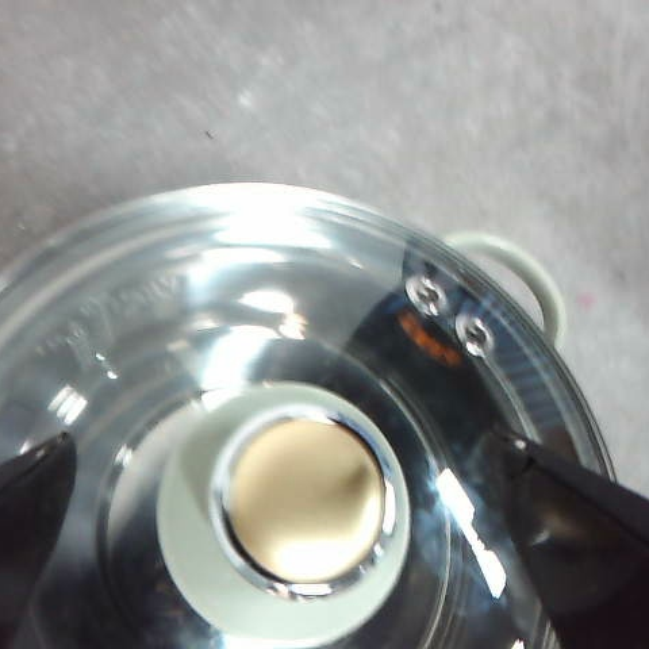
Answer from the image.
- How much is the width of the knob at (294, 507)? [meters] Answer in JSON.
- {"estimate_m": 0.039}
- In this image, which is closer: the lid at (112, 352) or the knob at (294, 507)? Answer in JSON.
- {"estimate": "knob"}
